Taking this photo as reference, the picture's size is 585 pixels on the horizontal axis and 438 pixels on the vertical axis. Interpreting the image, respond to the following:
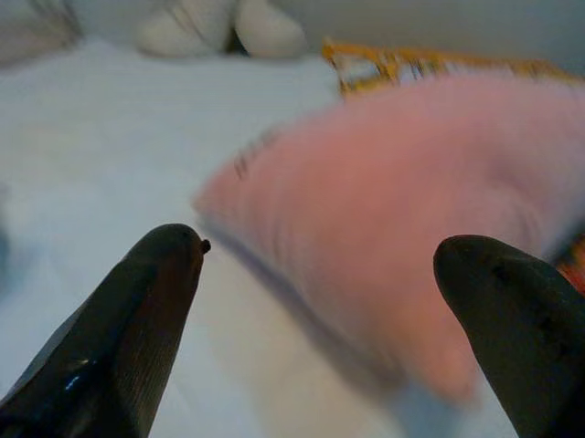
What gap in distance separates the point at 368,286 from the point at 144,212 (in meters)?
0.27

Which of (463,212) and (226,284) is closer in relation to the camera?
(463,212)

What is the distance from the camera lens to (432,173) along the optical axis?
217 mm

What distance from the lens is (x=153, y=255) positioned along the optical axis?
80 millimetres

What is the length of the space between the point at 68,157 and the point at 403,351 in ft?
1.56

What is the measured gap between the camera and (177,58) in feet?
3.17

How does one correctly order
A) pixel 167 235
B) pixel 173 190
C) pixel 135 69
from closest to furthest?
1. pixel 167 235
2. pixel 173 190
3. pixel 135 69

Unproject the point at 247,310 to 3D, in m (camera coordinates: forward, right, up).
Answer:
(0.280, -0.034, -0.071)

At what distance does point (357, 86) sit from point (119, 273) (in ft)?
2.60

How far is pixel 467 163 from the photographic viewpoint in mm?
224

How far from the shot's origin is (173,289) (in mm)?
81

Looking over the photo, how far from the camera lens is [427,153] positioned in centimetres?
22.5

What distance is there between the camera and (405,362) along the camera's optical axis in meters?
0.18

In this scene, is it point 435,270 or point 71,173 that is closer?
point 435,270

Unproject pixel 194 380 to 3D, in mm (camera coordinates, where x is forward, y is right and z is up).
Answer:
(236, -63, -105)

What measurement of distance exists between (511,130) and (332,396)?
0.684 feet

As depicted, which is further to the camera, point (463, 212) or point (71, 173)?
point (71, 173)

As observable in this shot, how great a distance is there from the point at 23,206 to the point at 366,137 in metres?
0.35

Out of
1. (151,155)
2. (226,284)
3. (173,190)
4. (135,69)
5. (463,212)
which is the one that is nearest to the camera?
(463,212)

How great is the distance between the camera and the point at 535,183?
0.24m

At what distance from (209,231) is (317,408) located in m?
0.19

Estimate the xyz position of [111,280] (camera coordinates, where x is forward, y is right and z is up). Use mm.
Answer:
(71, -35, -12)

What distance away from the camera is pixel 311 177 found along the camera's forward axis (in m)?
0.24
